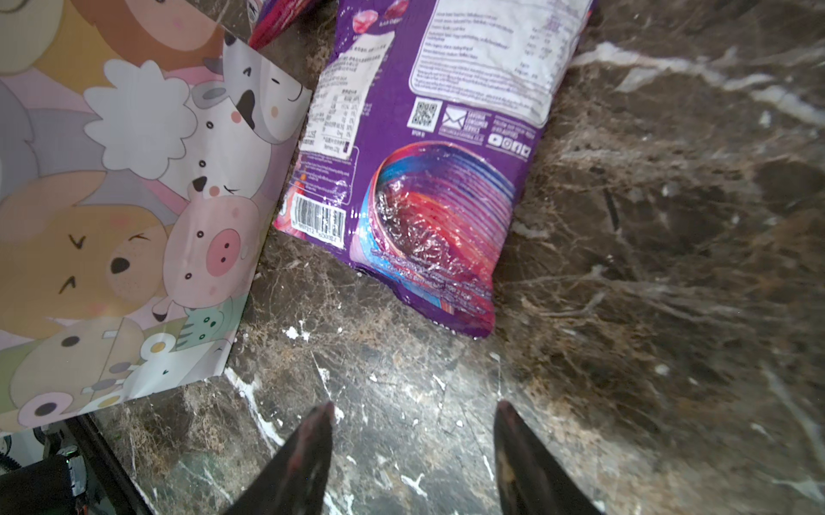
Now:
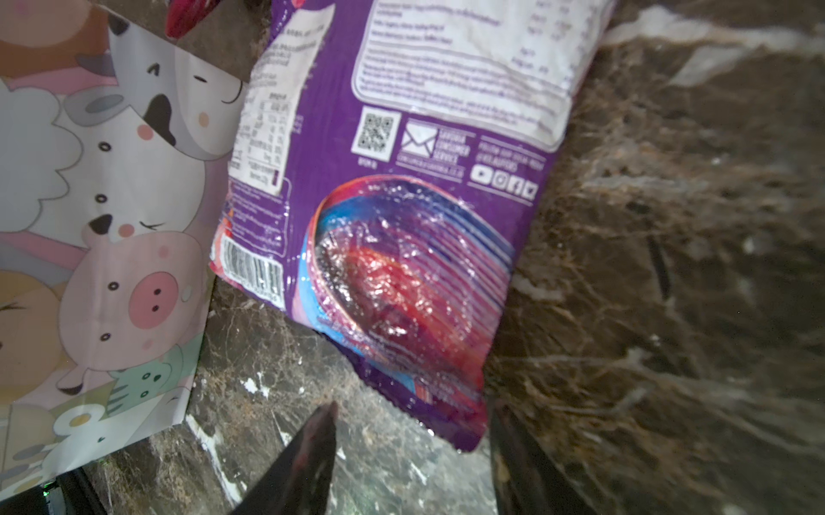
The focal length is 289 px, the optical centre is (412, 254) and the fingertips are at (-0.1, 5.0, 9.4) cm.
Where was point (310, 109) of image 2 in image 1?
[376, 99]
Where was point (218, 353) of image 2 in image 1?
[262, 309]
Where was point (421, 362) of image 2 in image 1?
[448, 274]
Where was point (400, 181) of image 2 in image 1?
[441, 145]
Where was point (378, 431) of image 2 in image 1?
[406, 353]
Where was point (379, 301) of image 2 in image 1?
[421, 229]
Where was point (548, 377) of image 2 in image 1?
[537, 293]
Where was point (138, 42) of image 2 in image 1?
[240, 51]
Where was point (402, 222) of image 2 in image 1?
[440, 173]
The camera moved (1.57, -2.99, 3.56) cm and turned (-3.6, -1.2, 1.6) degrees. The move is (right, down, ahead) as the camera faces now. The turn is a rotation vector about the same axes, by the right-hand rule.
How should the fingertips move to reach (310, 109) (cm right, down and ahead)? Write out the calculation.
In image 1: (376, 99)
Lens distortion: small
With the camera's turn undone = (376, 99) rotated by (3.6, 1.2, -1.6) degrees = (376, 76)
Parallax in x = 376 - 310 = 66 px
Pixels from centre = 376 - 412 = -36 px
Depth = (focal length * move right - pixels from centre * move ahead) / parallax = (289 * 1.57 - (-36) * 3.56) / 66 = (453.73 - (-128.16)) / 66 = 581.89 / 66 = 8.8 cm
Right of the camera ≈ -3.1 cm
Down from the camera ≈ -4.2 cm
From the fingertips = (right, down, depth) - fingertips = (-3.1, -4.2, 8.8) - (-0.1, 5.0, 9.4) = (-3.0, -9.2, -0.6) cm
Between the fingers? no
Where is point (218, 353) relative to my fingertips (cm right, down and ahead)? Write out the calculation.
In image 1: (262, 309)
Lens distortion: small
With the camera's turn undone = (262, 309) rotated by (3.6, 1.2, -1.6) degrees = (272, 294)
Parallax in y = 294 - 353 = -59 px
Pixels from centre = 294 - 254 = 40 px
Depth = (focal length * move down - pixels from centre * move ahead) / parallax = (289 * (-2.99) - 40 * 3.56) / (-59) = (-864.11 - 142.4) / (-59) = -1006.51 / (-59) = 17.1 cm
Right of the camera ≈ -11.5 cm
Down from the camera ≈ 5.5 cm
From the fingertips = (right, down, depth) - fingertips = (-11.5, 5.5, 17.1) - (-0.1, 5.0, 9.4) = (-11.4, 0.5, 7.7) cm
Between the fingers? no
